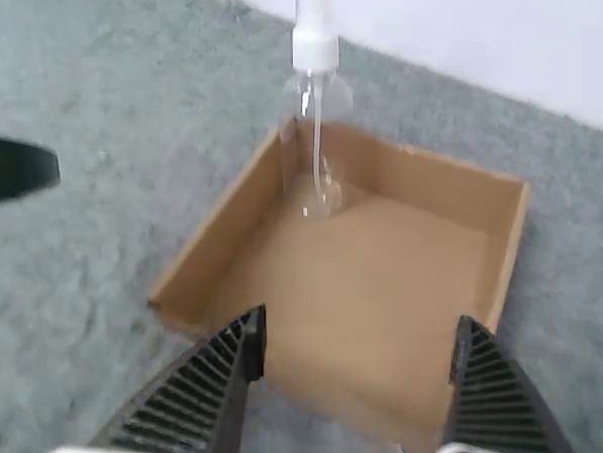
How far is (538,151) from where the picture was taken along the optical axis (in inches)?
13.67

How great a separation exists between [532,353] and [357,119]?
0.713 ft

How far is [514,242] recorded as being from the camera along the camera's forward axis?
0.765 feet

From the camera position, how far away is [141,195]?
328 millimetres

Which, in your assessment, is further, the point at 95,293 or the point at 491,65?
the point at 491,65

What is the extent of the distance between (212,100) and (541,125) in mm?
273

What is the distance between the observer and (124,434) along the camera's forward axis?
8.0 cm

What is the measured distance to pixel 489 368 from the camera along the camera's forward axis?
0.323ft

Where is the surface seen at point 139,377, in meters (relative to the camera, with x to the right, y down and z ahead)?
(-0.087, 0.081, 0.249)

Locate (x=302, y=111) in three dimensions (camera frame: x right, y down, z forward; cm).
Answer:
(0.1, -6.4, 25.7)

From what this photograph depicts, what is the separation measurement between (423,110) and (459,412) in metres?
0.33

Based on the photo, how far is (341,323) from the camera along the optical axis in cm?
26.4

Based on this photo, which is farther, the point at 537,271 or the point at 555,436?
the point at 537,271

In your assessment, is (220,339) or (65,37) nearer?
(220,339)

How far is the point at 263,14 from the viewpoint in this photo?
1.568 feet

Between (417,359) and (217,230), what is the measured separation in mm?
134

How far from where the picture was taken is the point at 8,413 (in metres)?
0.24

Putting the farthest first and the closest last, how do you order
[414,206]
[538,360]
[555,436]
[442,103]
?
1. [442,103]
2. [414,206]
3. [538,360]
4. [555,436]

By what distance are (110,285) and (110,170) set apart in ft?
0.34

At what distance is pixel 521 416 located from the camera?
0.08 meters

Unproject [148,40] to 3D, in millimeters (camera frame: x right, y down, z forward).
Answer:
(-149, -181, 454)

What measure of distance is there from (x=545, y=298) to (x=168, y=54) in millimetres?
382

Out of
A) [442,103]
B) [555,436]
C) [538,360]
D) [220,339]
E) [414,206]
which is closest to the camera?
[555,436]
